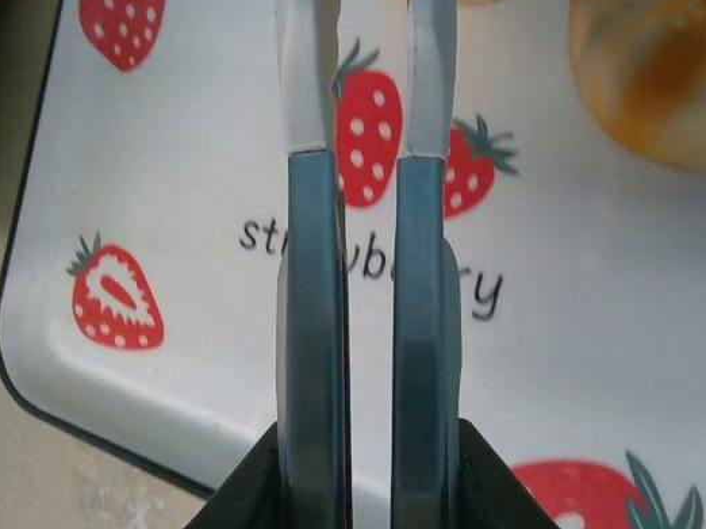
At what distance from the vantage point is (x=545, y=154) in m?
0.176

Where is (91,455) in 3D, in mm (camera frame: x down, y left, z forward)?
(91, 125, 253)

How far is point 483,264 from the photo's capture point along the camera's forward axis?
0.598 feet

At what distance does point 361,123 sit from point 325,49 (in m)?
0.128

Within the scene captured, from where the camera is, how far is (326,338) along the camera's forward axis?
0.074 m

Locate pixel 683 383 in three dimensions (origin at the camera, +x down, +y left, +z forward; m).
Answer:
(0.036, -0.100, 0.156)

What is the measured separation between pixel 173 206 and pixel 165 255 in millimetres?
22

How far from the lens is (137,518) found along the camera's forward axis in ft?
0.785

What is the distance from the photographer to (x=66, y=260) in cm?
26.0

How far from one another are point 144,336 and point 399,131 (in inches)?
5.68

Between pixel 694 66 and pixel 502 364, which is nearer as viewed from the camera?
pixel 694 66

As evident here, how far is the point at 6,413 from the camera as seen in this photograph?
0.911ft

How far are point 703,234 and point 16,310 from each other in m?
0.291

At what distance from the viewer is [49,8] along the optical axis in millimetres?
283

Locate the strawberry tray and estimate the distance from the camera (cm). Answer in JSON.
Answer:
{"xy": [580, 286], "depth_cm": 16.9}

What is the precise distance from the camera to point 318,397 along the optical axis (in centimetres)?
7.4

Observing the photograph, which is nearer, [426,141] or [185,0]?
[426,141]

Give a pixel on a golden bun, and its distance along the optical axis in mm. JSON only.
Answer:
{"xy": [689, 60], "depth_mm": 121}
